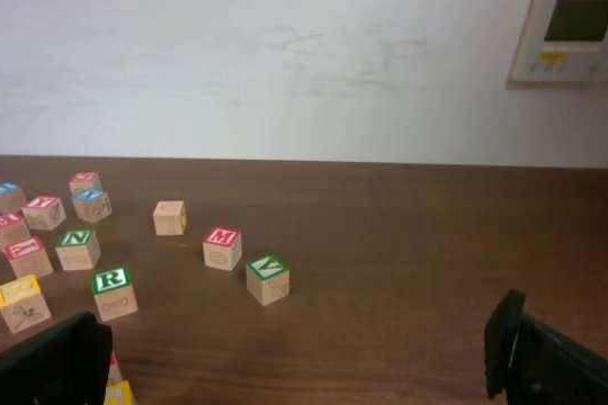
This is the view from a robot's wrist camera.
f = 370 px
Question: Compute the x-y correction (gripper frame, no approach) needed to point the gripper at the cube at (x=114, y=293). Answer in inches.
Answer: 5.6 inches left, 5.1 inches down

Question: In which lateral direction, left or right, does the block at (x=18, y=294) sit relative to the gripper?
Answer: left

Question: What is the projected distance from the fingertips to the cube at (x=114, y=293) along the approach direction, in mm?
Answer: 177 millimeters

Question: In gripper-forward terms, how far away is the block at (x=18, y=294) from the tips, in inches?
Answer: 6.7 inches

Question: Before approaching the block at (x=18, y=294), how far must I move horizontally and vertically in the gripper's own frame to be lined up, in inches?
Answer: 8.7 inches left, 4.9 inches down

